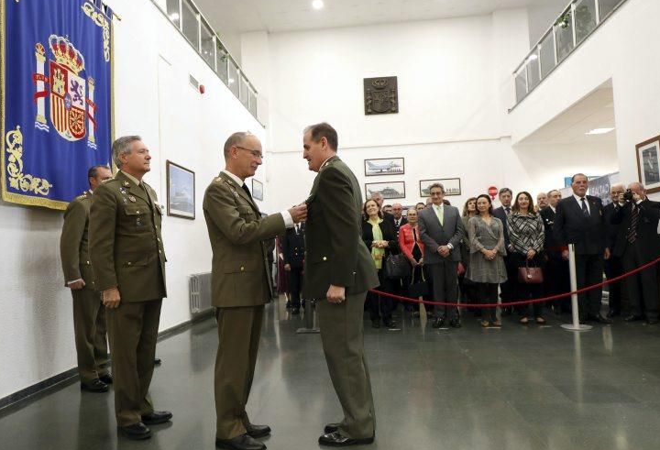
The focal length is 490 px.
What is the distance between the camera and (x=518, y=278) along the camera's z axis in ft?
20.4

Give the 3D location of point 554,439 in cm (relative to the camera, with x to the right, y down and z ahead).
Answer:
(110, 105, 247)

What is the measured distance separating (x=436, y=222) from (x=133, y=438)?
13.8ft

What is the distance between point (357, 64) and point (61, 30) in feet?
32.6

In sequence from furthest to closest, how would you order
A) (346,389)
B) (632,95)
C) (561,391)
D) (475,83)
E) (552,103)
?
(475,83) > (552,103) > (632,95) > (561,391) > (346,389)

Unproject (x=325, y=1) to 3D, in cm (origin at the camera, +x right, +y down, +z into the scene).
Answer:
(-10, -534, 1170)

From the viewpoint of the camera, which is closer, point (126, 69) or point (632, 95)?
point (126, 69)

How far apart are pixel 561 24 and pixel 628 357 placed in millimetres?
6894

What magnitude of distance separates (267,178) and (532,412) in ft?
34.3

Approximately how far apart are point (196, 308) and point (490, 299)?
154 inches

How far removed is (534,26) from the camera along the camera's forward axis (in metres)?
13.6

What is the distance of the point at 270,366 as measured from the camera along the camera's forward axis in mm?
4201

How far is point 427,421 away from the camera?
278 cm

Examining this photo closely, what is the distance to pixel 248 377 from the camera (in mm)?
2608

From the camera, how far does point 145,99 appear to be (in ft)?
18.7

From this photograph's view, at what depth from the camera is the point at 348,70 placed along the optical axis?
13.0 metres

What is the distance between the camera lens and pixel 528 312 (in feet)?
22.7

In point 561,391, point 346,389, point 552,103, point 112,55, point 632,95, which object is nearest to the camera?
point 346,389

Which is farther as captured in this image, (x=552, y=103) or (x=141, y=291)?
(x=552, y=103)

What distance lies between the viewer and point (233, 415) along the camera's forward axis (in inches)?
97.9

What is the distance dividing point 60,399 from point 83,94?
8.03ft

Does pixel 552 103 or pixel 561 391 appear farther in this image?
pixel 552 103

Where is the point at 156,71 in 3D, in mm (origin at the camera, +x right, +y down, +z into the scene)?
(-2156, -1911, 6057)
